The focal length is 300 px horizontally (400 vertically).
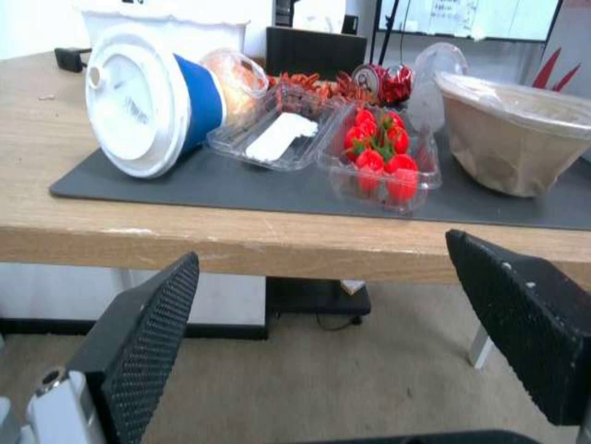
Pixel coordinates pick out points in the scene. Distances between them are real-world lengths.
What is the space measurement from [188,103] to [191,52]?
14.1cm

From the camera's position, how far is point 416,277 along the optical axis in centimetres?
20.3

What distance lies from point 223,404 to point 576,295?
952mm

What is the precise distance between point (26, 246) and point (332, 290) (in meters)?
1.068

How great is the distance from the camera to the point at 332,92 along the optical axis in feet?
1.472

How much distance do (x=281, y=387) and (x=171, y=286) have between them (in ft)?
3.070

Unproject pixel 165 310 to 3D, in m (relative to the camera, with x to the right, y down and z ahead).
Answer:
(-0.040, 0.018, 0.089)

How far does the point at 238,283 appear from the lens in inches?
39.28

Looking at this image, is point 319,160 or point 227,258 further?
point 319,160

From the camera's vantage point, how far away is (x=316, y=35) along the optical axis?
0.632 meters

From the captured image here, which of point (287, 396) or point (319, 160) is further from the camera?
point (287, 396)

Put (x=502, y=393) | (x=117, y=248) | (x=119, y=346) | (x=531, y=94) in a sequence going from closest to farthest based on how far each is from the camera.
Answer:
(x=119, y=346) < (x=117, y=248) < (x=531, y=94) < (x=502, y=393)

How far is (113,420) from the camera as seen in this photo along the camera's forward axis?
0.066 meters

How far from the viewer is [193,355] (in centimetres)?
100.6

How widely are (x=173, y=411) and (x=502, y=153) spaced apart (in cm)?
92.9

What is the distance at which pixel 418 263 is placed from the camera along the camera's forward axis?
20.0 cm

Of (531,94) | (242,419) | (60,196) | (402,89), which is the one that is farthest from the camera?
(242,419)

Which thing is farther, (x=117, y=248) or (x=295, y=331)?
(x=295, y=331)

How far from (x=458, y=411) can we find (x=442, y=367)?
0.131 metres

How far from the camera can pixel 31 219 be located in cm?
18.9

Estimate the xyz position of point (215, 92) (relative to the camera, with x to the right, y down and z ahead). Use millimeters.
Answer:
(-81, -103, 294)

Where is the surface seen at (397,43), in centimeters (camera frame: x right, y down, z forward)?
(88.8, -123.5, 260.5)

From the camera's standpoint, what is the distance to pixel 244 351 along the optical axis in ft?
3.407
